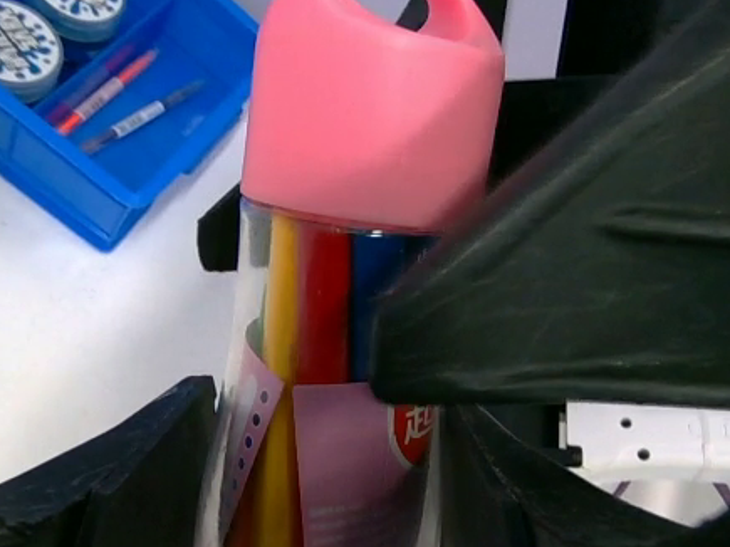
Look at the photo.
pixel (83, 410) range from camera (cm)	41.5
pixel (638, 366) range from camera (cm)	8.8
pixel (623, 4) range from camera (cm)	16.2
real distance pixel (83, 410) to pixel (539, 96) (cm)	35.9
